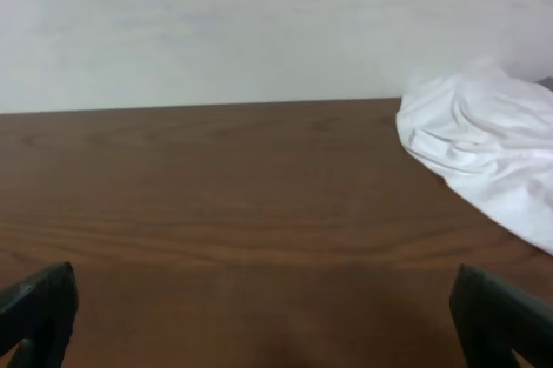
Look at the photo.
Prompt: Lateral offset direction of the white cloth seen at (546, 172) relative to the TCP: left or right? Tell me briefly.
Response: To line up with the white cloth seen at (546, 172), the gripper must shift right.

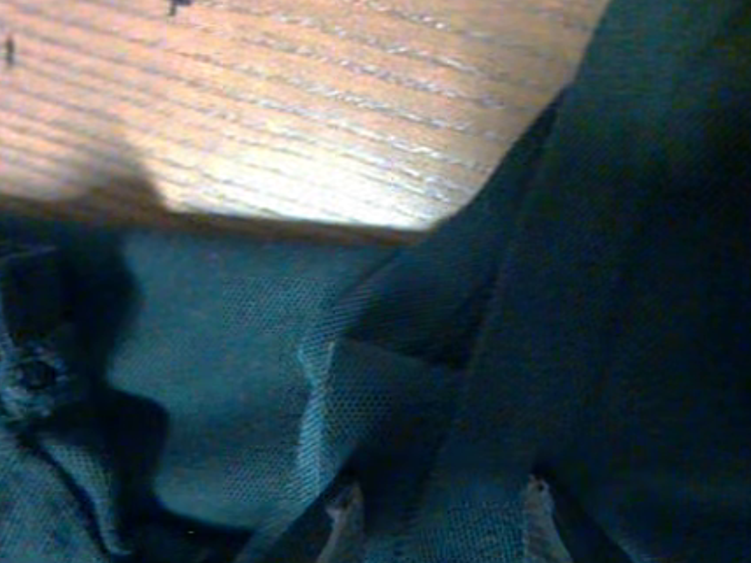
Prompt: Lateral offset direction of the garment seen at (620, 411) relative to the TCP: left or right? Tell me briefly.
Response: To line up with the garment seen at (620, 411), the gripper must shift right.

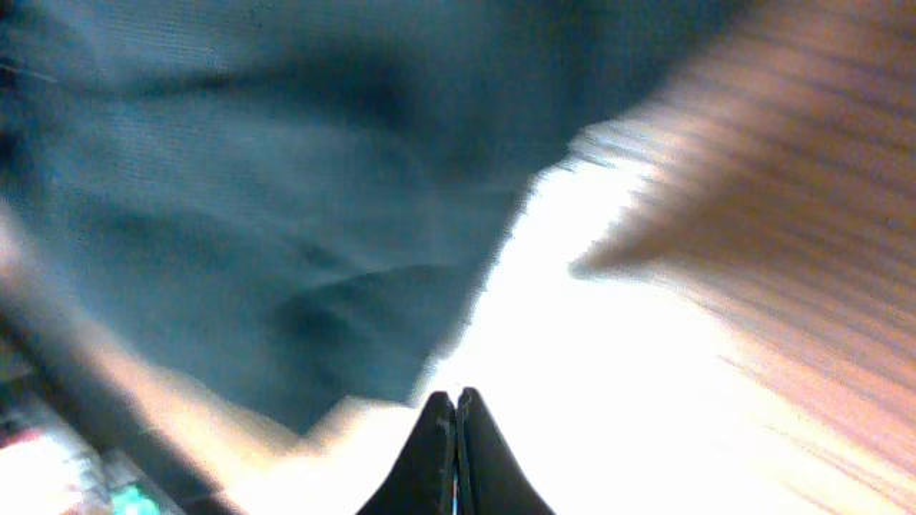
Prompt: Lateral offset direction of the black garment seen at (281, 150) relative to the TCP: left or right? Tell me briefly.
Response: To line up with the black garment seen at (281, 150), the gripper must shift left.

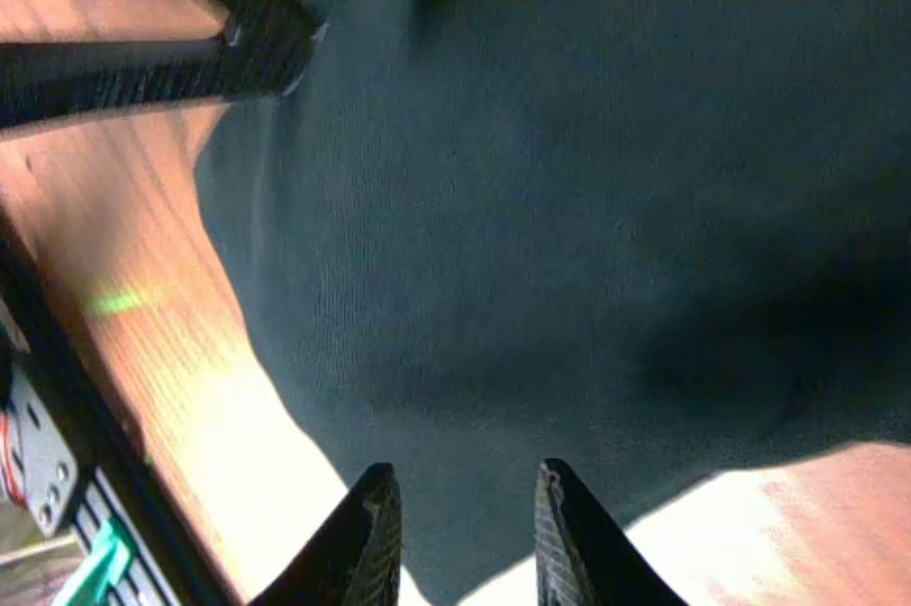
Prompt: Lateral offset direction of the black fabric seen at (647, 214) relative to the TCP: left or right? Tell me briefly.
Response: To line up with the black fabric seen at (647, 214), the gripper must shift right.

